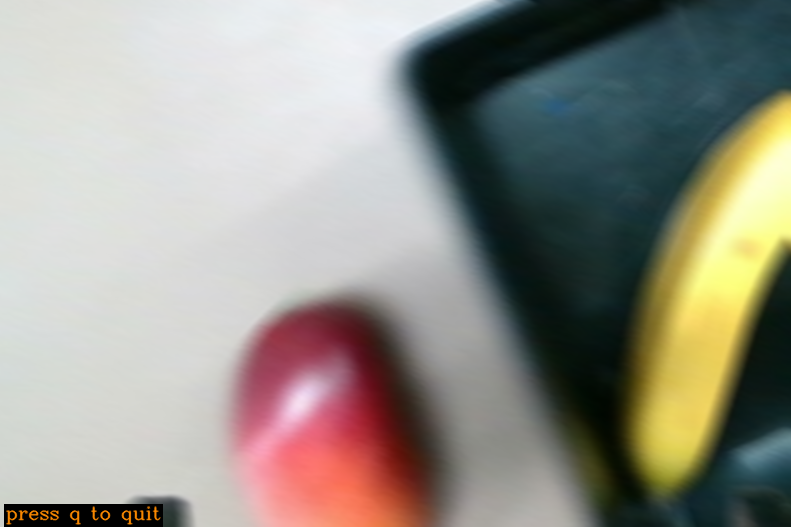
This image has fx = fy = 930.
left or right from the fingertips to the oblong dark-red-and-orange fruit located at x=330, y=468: left
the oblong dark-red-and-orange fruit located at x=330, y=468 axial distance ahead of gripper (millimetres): 152
